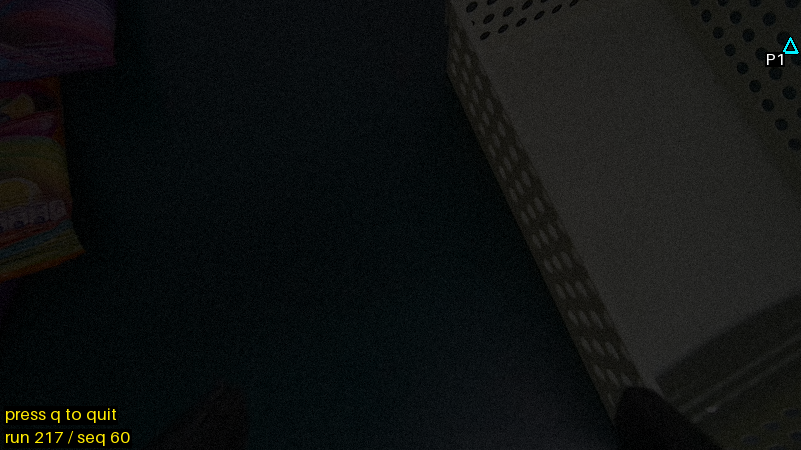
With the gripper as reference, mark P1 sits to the right.
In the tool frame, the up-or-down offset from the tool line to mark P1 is 0.052 m up.
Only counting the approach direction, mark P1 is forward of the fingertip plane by 0.185 m.
